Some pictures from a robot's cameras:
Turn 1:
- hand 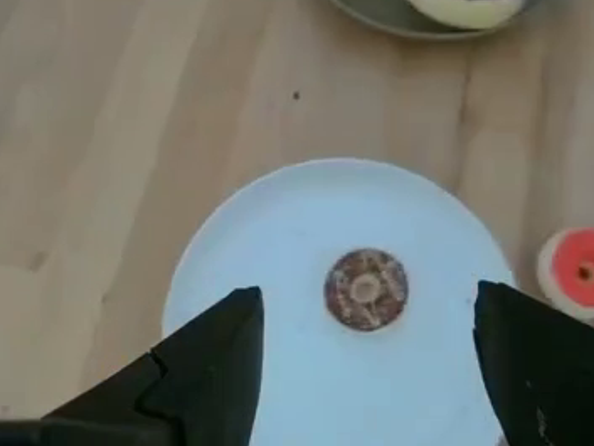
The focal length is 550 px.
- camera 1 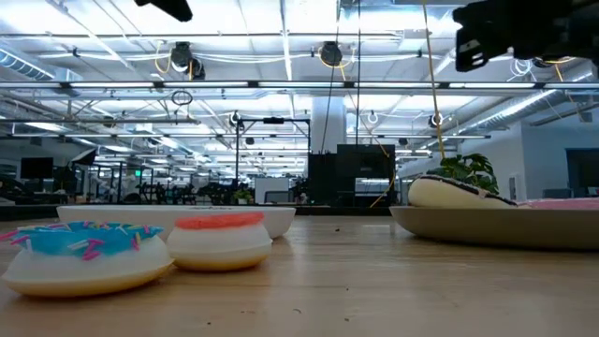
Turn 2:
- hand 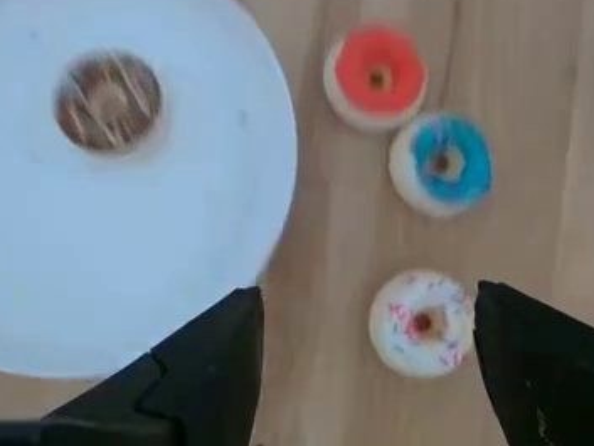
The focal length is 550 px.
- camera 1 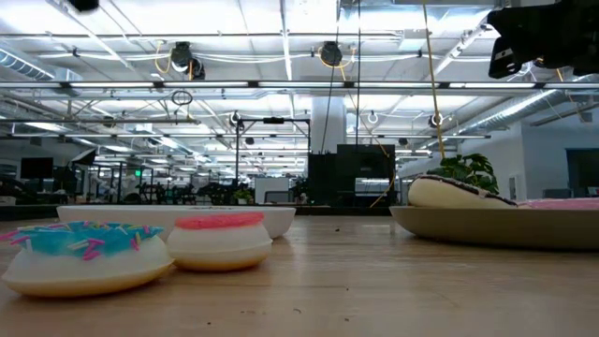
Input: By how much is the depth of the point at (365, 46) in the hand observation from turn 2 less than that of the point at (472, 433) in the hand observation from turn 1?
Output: 4.0 cm
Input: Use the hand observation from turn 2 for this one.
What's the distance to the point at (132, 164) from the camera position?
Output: 25.5 cm
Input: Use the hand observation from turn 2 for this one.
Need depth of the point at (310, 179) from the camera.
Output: 26.1 cm
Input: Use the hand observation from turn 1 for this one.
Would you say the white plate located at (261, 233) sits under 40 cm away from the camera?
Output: yes
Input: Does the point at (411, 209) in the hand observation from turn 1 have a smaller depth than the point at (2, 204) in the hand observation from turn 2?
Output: no
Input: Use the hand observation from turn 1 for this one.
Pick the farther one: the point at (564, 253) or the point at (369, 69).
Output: the point at (369, 69)
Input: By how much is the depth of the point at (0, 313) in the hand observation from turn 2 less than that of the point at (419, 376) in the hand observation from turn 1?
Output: 5.8 cm
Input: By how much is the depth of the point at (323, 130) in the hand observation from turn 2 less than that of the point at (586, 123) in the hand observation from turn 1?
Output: 7.2 cm
